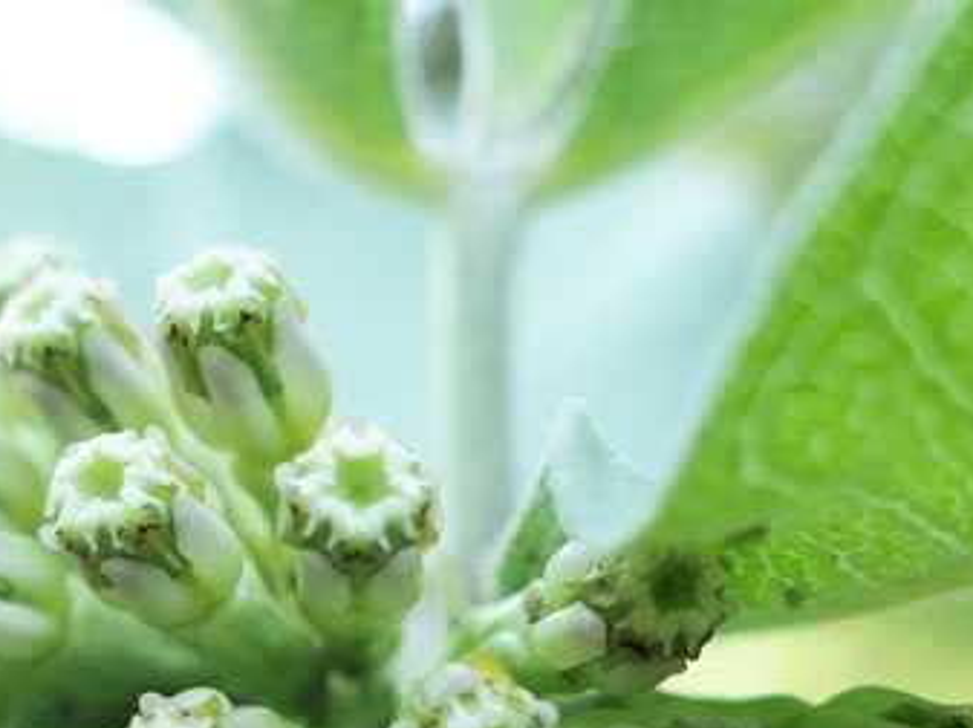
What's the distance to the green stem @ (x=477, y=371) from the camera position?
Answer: About 11.0 centimeters.
